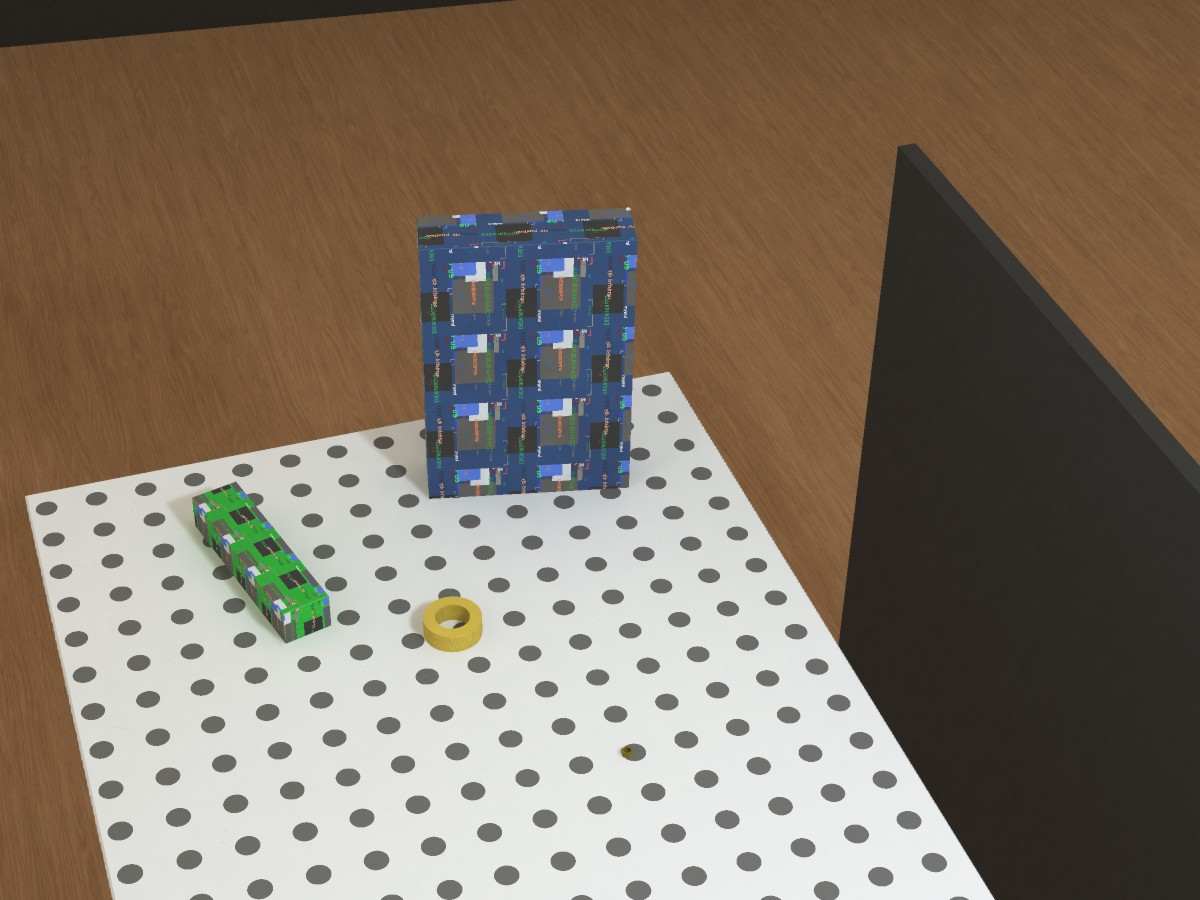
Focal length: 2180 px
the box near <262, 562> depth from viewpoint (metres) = 2.01
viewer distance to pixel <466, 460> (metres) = 2.12
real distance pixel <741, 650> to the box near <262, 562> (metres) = 0.45
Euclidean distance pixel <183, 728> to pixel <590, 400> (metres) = 0.49
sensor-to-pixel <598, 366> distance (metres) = 2.06
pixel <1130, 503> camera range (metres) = 1.93
